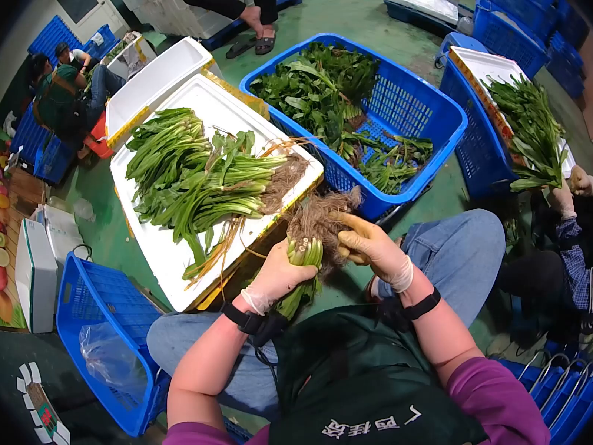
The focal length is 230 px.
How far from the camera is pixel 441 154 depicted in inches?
18.20

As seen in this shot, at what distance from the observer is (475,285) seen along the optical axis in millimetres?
305

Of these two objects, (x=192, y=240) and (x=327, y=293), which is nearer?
(x=192, y=240)

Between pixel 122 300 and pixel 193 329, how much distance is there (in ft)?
1.436

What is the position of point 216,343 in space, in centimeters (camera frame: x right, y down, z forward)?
(-11.8, 17.6, 28.3)

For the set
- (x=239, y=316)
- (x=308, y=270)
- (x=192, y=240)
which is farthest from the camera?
(x=192, y=240)

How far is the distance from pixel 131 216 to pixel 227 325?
44.2cm

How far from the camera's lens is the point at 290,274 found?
0.333 metres

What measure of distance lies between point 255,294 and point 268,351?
197mm

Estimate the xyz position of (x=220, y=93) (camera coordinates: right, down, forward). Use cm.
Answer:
(-22.4, -37.5, 56.0)

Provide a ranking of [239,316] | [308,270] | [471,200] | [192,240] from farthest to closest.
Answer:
[471,200], [192,240], [308,270], [239,316]

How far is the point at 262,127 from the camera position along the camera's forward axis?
0.505m

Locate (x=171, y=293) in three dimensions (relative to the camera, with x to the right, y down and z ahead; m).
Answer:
(-0.283, 0.161, 0.442)

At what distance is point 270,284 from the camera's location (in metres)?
0.322

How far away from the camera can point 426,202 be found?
29.36 inches

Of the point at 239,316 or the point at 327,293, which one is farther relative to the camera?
the point at 327,293

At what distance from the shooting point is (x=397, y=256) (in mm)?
322

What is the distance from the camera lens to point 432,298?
11.52 inches

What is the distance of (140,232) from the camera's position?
49.8cm

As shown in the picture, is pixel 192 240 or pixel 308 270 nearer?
pixel 308 270

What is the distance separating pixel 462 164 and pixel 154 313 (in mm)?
1342

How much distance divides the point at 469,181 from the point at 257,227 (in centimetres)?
84.1

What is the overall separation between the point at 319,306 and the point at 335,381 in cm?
40.5
